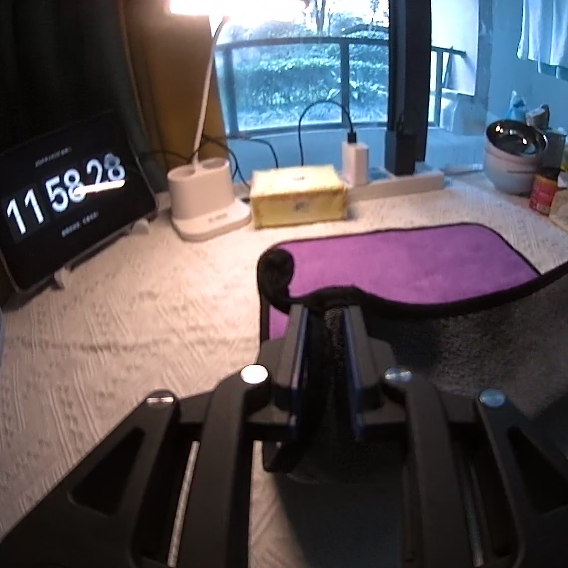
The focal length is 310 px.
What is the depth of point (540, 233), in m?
0.36
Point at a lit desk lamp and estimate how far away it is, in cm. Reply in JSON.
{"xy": [205, 197], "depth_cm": 38.5}
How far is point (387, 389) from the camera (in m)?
0.07
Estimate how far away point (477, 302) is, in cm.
16.7
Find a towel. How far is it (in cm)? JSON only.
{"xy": [406, 262], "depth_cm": 31.1}
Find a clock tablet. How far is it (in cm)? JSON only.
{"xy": [64, 197], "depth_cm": 29.1}
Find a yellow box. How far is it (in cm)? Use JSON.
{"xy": [298, 197], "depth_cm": 37.0}
